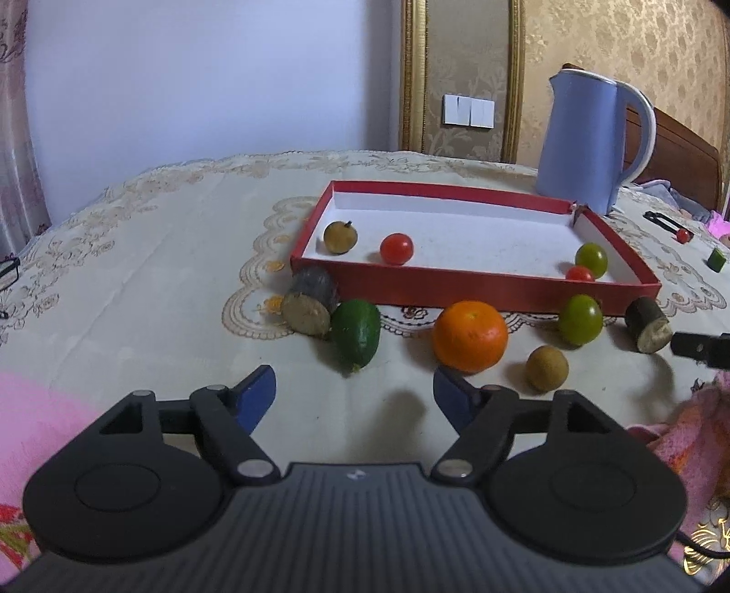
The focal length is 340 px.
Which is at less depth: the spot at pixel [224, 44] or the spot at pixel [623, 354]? the spot at pixel [623, 354]
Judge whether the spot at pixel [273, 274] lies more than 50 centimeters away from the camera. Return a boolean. false
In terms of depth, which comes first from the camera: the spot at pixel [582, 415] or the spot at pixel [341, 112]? the spot at pixel [582, 415]
